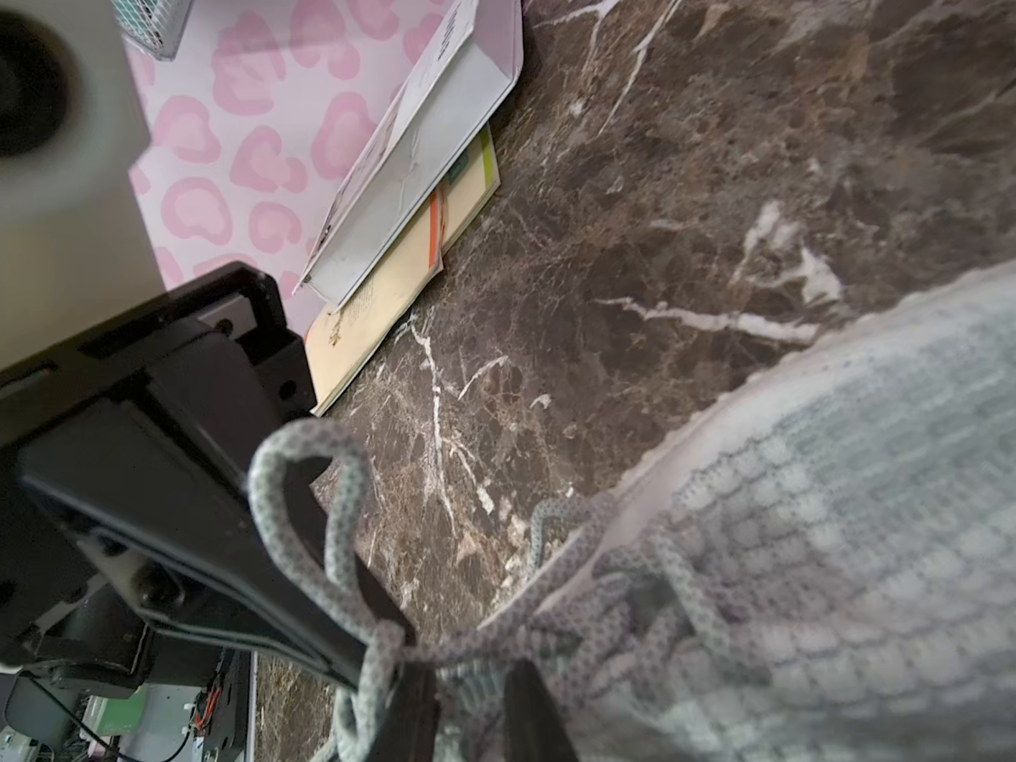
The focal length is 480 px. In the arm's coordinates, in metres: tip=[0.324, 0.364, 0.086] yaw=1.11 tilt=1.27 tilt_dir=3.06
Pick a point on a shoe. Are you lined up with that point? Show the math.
Shoe: pixel (897, 545)
Where the gripper would land if lowered vertically: (463, 693)
Gap right in the image ≈ 0.068 m
Gap up in the image ≈ 0.023 m
Image right, in the arm's axes = (cos(yaw), sin(yaw)) = (cos(1.11), sin(1.11)) = (0.445, 0.896)
Image up, in the arm's axes = (-sin(yaw), cos(yaw)) = (-0.896, 0.445)
Move = gap right × image right + gap up × image up = 0.068 × (0.445, 0.896) + 0.023 × (-0.896, 0.445) = (0.010, 0.071) m
Goal = tip + move = (0.324, 0.364) + (0.010, 0.071) = (0.334, 0.435) m
Length of the move = √(0.010² + 0.071²) = 0.072 m
Lined up (within 0.02 m)? 0.072 ≥ 0.02, so no
